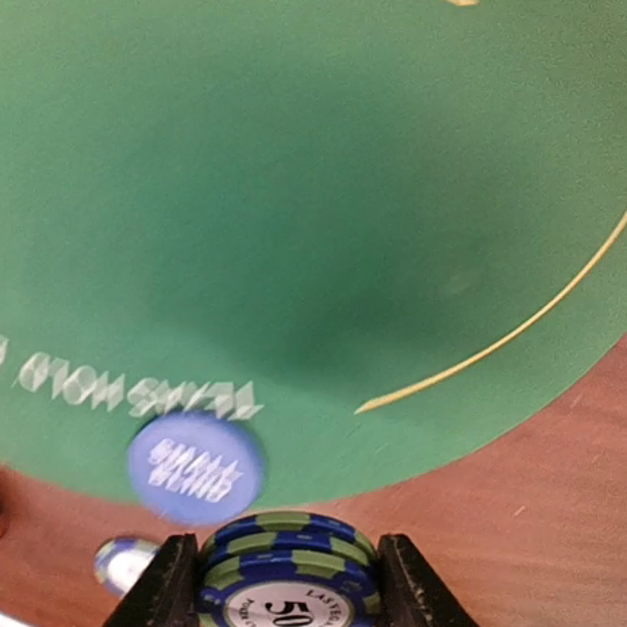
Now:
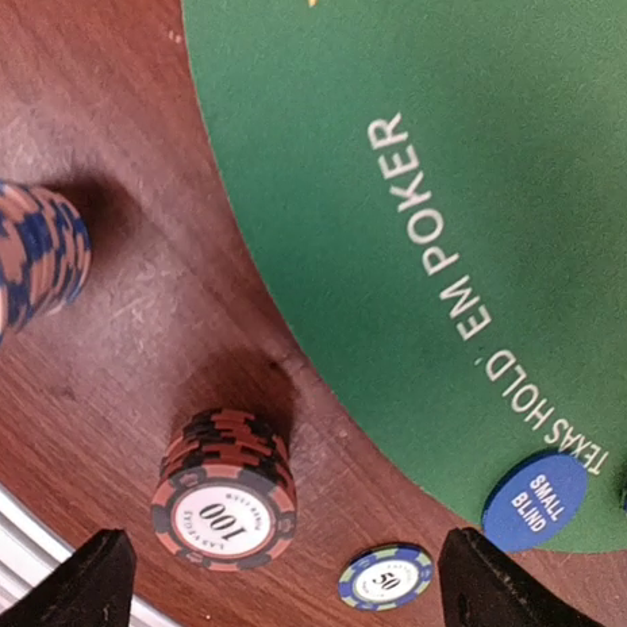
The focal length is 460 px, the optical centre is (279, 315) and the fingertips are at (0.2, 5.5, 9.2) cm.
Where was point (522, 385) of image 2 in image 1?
[72, 373]
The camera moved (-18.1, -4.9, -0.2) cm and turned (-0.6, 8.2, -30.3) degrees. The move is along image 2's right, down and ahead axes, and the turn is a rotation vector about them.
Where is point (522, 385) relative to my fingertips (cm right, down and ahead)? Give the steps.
Match in image 1: (72, 373)
Lens distortion: too large to triangulate
Depth by eye ≈ 14.0 cm
Right of the camera ≈ 8.2 cm
Down from the camera ≈ 2.4 cm
From the fingertips = (right, down, depth) − fingertips = (8.2, 2.4, 14.0) − (0.2, 5.5, 9.2) = (8.0, -3.1, 4.8) cm
Is that point where the fingertips would close? no
